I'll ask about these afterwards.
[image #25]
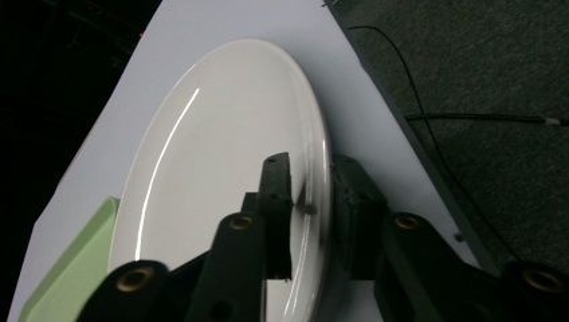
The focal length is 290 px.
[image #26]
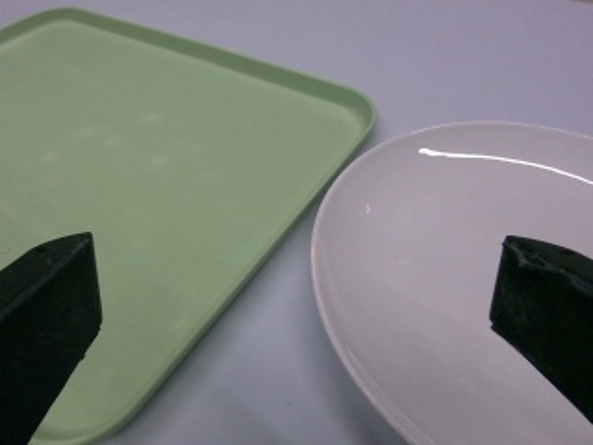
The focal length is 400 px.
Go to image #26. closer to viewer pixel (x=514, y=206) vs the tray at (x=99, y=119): pixel (x=514, y=206)
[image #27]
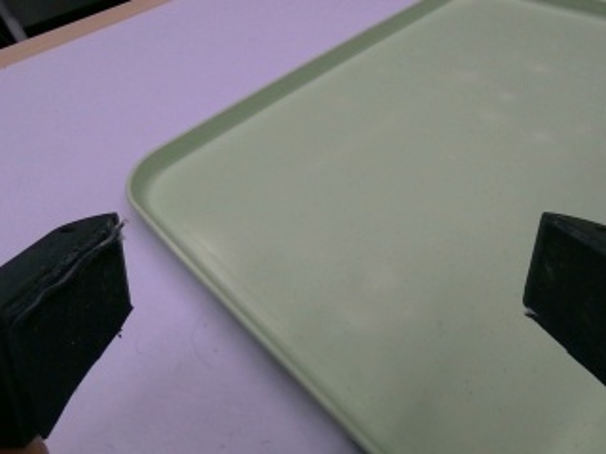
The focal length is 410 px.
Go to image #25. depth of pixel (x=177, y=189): 202 mm
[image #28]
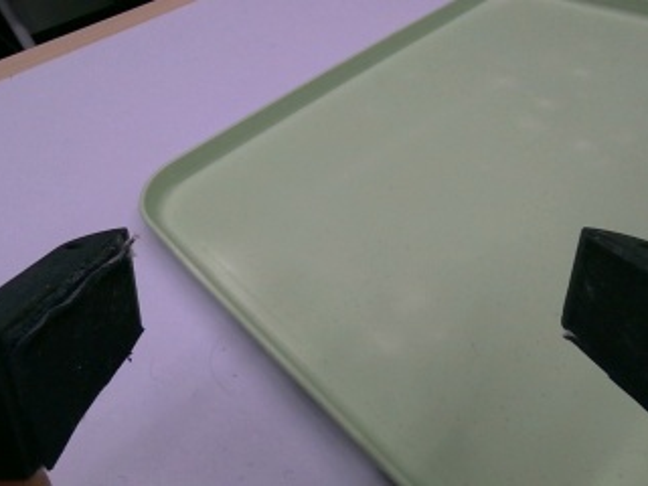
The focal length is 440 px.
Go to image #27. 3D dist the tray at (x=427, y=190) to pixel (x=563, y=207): 68 mm
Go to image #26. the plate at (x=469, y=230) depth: 218 mm
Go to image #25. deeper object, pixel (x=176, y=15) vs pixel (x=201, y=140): pixel (x=176, y=15)
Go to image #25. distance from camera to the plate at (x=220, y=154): 175 mm
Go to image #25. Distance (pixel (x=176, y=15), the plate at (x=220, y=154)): 237 mm
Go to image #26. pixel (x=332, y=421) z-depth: 159 mm
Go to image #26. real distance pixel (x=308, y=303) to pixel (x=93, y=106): 230 mm
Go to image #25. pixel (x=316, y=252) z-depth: 83 mm
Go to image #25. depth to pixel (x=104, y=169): 370 mm
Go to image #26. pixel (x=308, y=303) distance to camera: 192 mm
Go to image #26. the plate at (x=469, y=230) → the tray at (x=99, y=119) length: 257 mm
